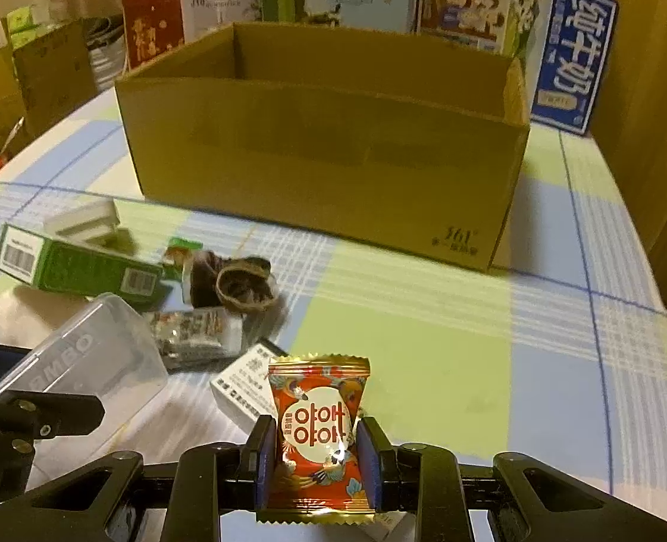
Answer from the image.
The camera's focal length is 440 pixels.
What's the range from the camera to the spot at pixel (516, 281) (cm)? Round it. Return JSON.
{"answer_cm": 35}
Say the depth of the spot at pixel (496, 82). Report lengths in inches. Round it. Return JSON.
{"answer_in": 17}
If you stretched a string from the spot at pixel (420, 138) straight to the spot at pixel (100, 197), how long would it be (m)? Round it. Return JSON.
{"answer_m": 0.34}
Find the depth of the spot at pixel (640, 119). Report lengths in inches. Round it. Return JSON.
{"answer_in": 24}
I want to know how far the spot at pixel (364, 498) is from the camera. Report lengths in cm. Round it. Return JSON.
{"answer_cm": 11}
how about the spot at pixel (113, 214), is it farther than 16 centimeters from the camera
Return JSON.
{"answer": true}
